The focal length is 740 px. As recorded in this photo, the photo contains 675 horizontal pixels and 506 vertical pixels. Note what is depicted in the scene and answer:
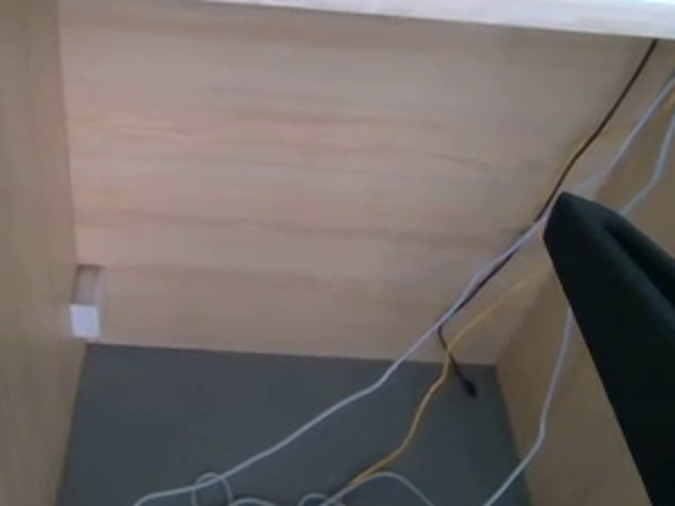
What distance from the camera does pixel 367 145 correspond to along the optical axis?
3.441 feet

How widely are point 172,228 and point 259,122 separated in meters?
0.234

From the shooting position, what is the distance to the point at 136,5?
858 millimetres

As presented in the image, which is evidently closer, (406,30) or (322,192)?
(406,30)

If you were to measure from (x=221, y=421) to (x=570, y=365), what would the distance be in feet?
1.808

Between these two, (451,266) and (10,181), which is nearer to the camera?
(10,181)

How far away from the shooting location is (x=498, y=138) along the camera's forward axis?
106.3 centimetres

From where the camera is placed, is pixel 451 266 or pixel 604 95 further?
pixel 451 266

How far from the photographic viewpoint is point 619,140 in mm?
1073

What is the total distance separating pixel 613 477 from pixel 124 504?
2.281 feet

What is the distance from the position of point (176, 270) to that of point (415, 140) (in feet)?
1.393

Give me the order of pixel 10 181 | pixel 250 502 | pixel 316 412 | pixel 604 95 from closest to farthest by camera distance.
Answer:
pixel 10 181 < pixel 604 95 < pixel 250 502 < pixel 316 412

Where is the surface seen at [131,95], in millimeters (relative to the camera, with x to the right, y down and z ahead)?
(-261, -202, 944)

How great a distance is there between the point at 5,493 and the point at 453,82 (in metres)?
0.714

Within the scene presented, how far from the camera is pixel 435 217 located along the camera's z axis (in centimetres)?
116.1

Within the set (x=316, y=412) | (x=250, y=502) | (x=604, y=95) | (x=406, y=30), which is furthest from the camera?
(x=316, y=412)

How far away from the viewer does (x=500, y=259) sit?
123.6 centimetres

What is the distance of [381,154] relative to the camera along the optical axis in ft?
3.484

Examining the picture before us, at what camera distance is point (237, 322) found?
4.291 feet

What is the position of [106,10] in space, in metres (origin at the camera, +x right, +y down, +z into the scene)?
(-0.267, -0.285, 0.854)

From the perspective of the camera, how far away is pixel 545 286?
4.204 feet

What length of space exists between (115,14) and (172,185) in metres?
0.275

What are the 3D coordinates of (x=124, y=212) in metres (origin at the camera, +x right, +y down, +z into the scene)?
(-0.312, -0.060, 1.092)
